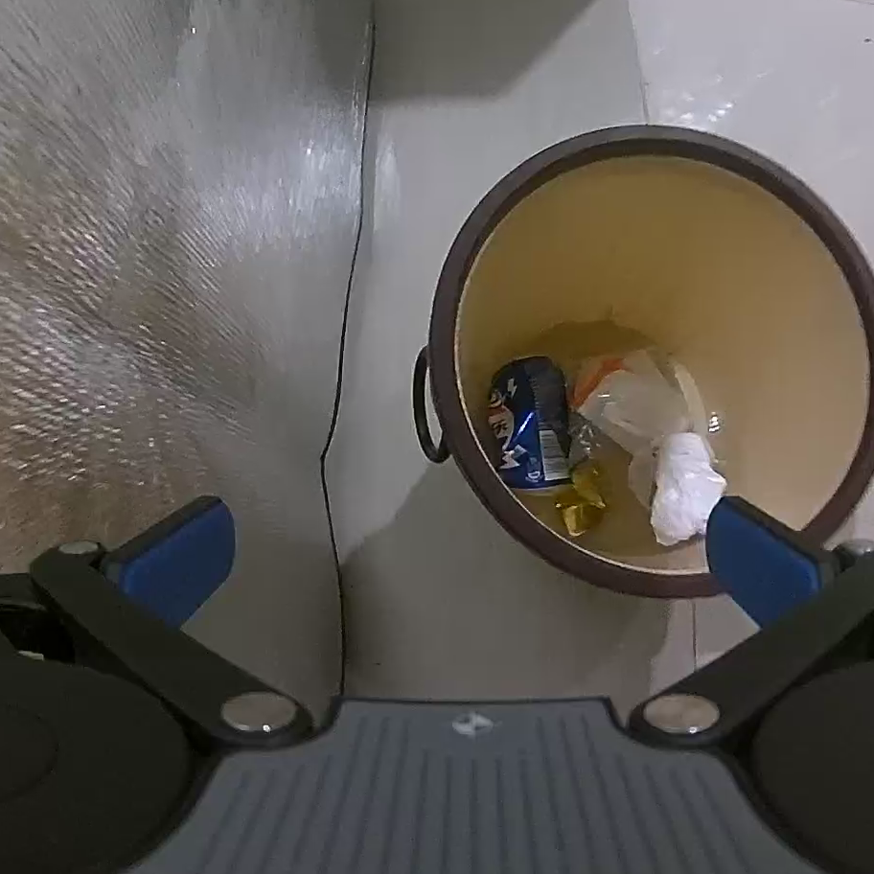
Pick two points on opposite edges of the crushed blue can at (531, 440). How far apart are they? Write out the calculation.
True size ≈ 9.9 cm
Opposite edges: (523, 358), (536, 487)
Apparent size = √((536 - 523)² + (487 - 358)²) = 130 px
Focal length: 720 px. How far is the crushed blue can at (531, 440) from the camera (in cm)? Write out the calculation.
Depth = focal length × true size / apparent size = 720 × 9.9 / 130 = 54.8 cm
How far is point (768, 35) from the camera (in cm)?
72.1
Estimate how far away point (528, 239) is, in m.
0.413
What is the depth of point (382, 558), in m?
0.564
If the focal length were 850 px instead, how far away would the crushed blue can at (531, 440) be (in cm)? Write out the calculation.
Depth = focal length × true size / apparent size = 850 × 9.9 / 130 = 64.7 cm
